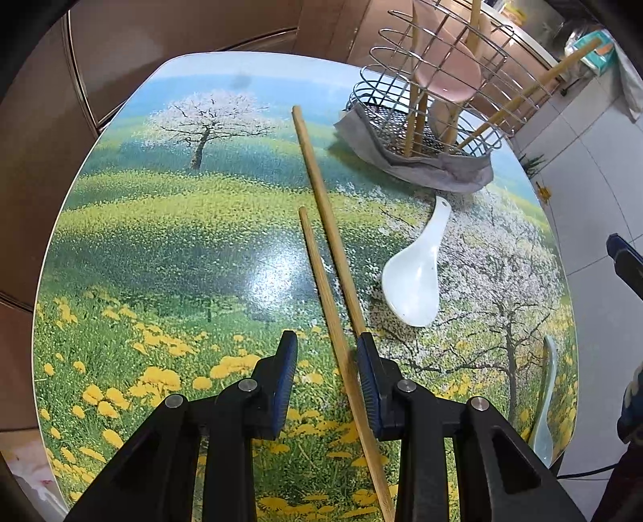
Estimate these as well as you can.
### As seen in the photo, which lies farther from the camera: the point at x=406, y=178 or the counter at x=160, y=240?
The point at x=406, y=178.

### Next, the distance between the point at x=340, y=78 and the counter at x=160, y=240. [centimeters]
30.7 centimeters.

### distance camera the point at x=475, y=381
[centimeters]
16.3 centimeters.

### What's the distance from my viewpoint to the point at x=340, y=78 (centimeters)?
26.4 centimeters.

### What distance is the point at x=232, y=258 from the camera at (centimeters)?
15.0 centimeters.

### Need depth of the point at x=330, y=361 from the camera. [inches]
5.7 inches.

